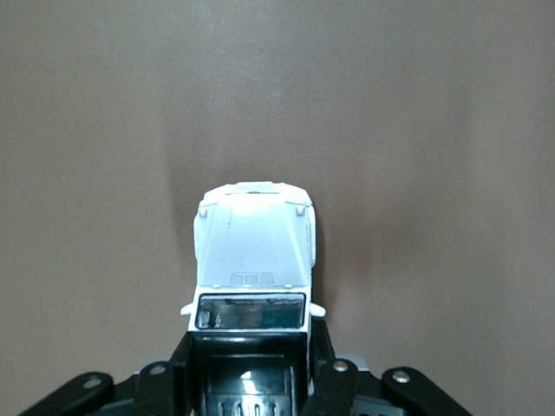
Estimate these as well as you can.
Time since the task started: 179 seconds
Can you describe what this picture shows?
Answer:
A white toy vehicle with a black open back sits between the black jaws of a gripper, above a plain grey-brown surface.
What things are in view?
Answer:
A white and black toy vehicle, a black gripper and a plain grey-brown surface.
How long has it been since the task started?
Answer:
179 seconds
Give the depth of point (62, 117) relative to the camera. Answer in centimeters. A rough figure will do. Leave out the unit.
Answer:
16
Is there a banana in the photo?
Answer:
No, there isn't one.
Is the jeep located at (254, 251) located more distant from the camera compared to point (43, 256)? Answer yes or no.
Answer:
No.
